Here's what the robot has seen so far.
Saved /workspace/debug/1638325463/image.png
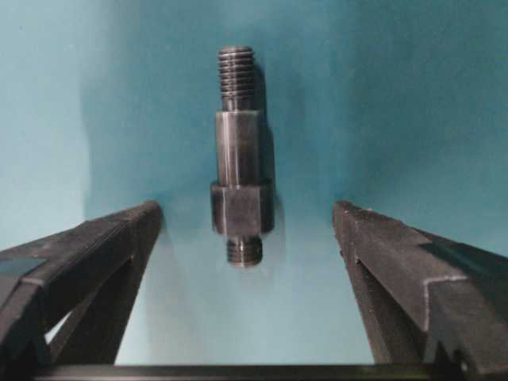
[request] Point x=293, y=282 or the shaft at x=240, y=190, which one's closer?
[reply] The shaft at x=240, y=190
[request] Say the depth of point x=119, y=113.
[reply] 6.3 inches
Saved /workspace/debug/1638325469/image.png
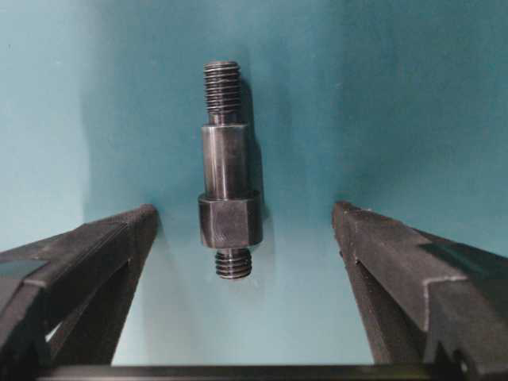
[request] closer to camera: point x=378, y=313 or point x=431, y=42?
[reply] Point x=378, y=313
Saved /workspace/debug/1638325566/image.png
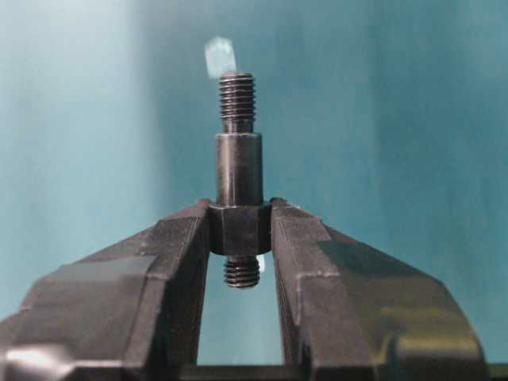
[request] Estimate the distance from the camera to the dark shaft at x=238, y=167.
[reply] 6.1 inches
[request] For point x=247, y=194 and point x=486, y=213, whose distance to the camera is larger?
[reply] Point x=486, y=213
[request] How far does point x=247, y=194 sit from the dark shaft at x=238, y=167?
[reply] 0.3 inches
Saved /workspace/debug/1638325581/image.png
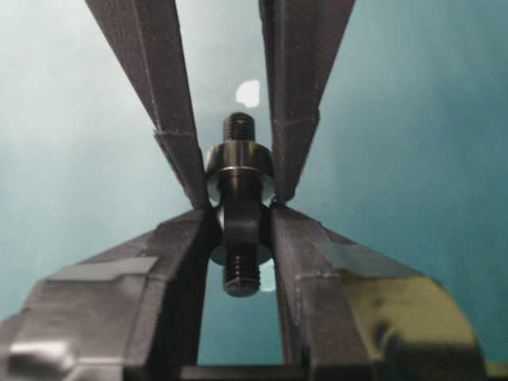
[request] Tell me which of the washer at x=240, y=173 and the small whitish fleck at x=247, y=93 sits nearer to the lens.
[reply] The washer
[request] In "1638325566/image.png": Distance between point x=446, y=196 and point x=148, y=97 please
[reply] 5.1 inches
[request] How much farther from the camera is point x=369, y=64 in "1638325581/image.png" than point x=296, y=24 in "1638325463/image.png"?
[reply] 4.7 inches
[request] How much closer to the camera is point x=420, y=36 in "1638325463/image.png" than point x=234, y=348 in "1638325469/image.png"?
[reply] 1.0 inches
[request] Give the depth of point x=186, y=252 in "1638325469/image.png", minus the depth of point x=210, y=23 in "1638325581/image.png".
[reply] -5.1 inches
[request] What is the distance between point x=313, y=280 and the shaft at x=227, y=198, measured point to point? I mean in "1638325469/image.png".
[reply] 1.8 inches
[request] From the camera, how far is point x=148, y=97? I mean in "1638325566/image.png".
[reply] 8.6 inches
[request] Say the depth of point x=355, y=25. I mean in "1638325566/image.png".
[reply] 8.4 inches
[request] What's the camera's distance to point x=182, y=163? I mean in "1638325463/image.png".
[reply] 6.5 inches
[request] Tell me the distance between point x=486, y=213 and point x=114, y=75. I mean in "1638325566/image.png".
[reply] 6.5 inches
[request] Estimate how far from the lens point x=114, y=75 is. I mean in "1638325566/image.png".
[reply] 8.6 inches
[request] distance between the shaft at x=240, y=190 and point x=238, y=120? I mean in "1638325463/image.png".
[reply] 0.8 inches
